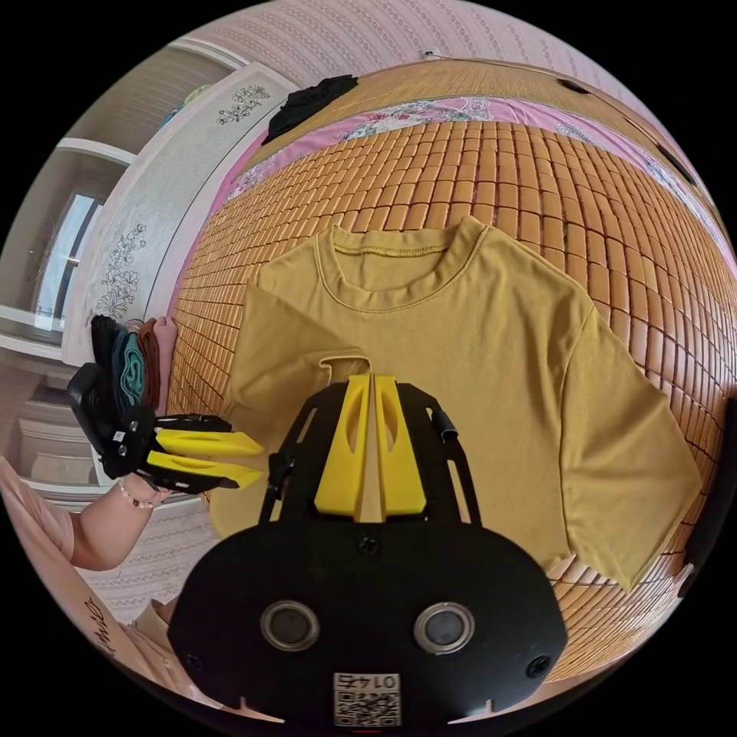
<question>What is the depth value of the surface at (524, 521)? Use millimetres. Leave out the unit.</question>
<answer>114</answer>
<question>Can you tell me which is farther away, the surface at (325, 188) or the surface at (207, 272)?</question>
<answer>surface at (207, 272)</answer>
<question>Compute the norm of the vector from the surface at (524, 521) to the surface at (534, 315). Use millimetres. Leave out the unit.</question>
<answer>156</answer>
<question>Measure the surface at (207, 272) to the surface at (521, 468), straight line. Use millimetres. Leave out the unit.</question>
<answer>707</answer>
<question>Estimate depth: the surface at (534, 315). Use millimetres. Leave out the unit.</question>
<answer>129</answer>
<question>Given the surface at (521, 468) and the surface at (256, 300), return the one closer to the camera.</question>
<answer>surface at (521, 468)</answer>
